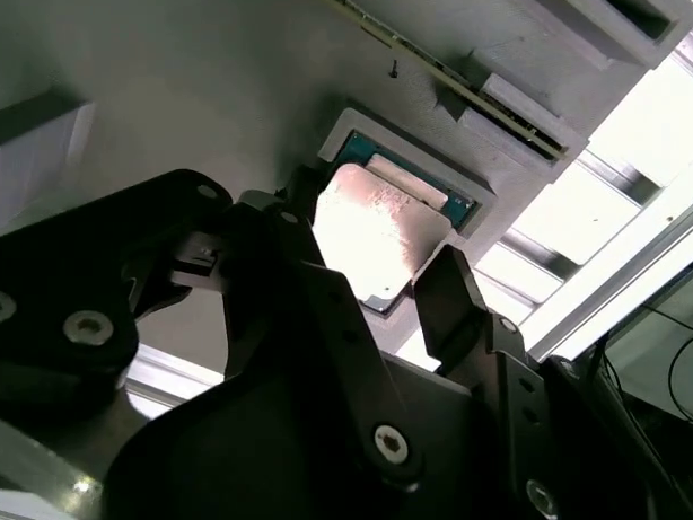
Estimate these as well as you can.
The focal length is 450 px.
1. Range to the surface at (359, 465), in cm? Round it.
~6 centimetres
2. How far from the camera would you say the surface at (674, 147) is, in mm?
~153 millimetres
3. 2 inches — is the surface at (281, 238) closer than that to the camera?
no
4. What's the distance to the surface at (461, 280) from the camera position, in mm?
~139 millimetres
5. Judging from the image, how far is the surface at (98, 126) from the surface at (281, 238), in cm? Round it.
~8 centimetres
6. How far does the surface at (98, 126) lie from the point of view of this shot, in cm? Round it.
~14 centimetres
